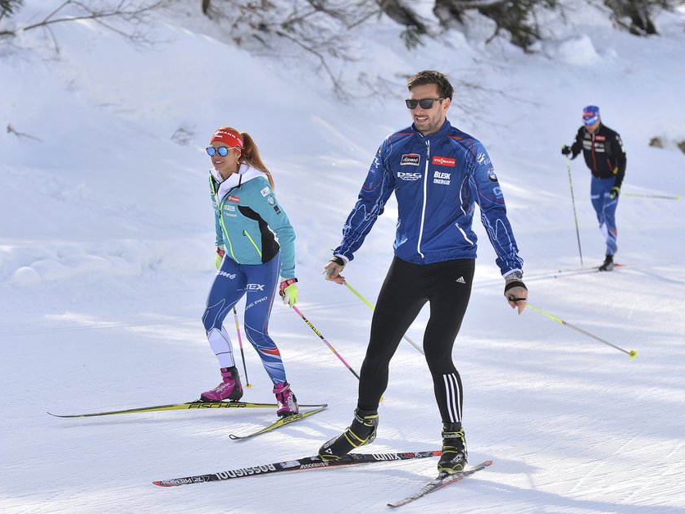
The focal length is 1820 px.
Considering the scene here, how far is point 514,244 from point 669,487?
50.3 inches

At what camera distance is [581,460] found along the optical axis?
8900 mm

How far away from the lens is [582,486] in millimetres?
8188

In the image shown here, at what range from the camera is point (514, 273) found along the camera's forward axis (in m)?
7.85

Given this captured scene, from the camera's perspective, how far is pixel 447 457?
8.30 metres

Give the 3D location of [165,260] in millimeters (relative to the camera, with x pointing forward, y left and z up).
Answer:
(18087, 1752, -33)

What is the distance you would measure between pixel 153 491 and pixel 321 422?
239 cm

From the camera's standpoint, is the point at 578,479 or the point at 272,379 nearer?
the point at 578,479

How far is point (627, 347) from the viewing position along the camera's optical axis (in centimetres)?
1380

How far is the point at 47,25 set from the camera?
98.5 ft

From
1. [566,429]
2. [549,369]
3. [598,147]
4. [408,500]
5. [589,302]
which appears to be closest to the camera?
[408,500]

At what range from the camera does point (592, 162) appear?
820 inches

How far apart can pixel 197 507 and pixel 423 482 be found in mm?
1158

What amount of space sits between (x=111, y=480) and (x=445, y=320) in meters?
1.68

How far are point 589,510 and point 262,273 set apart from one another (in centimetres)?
322

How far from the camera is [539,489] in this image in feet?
26.7

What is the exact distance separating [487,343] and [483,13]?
32.0m

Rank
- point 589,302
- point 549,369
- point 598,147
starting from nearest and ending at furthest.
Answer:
1. point 549,369
2. point 589,302
3. point 598,147

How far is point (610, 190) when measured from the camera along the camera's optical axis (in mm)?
20716

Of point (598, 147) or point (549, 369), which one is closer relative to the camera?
point (549, 369)

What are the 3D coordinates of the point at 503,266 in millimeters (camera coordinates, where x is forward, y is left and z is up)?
(7964, -702, -43)

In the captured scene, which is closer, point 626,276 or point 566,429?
point 566,429

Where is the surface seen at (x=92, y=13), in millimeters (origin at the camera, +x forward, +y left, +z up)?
(30663, 4200, 4097)
